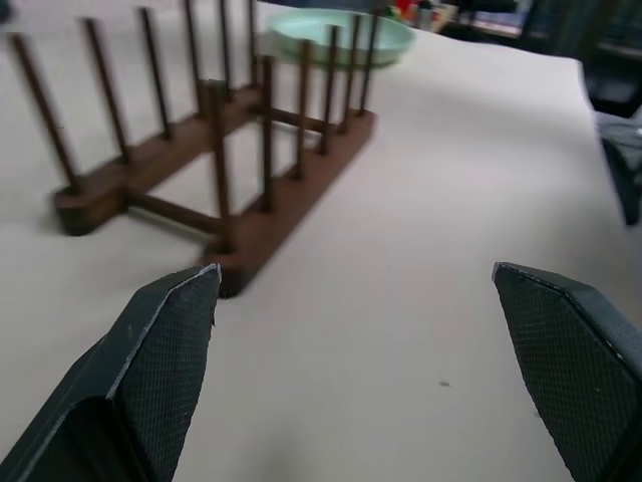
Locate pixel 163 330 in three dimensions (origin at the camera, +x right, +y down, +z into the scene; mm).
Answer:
(-28, 16, 70)

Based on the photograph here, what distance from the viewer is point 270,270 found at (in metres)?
0.20

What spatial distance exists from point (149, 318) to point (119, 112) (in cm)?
18.7

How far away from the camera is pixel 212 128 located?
0.472 ft

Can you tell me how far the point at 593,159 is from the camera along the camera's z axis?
338 millimetres

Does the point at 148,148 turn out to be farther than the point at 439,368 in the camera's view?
Yes

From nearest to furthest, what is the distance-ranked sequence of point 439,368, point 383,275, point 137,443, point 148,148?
1. point 137,443
2. point 439,368
3. point 383,275
4. point 148,148

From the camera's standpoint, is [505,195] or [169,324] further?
[505,195]

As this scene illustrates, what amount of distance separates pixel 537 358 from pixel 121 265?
180 millimetres

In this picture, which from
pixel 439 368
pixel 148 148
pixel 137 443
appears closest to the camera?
pixel 137 443

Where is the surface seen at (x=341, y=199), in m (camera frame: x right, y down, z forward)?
(0.014, -0.027, 0.256)

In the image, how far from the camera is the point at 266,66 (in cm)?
16.6

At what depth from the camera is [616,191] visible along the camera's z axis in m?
0.30

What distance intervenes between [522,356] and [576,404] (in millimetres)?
20

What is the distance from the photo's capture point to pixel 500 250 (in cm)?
22.9

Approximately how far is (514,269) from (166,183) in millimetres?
218

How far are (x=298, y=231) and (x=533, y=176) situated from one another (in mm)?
197

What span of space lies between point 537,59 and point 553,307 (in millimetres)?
619

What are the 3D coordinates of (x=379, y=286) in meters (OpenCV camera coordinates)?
(0.030, 0.022, 0.198)

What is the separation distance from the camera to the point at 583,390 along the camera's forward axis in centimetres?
6.9

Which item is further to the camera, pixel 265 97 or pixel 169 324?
pixel 265 97

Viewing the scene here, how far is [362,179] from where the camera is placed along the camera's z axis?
27.7 cm

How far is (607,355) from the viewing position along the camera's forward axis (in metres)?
0.06
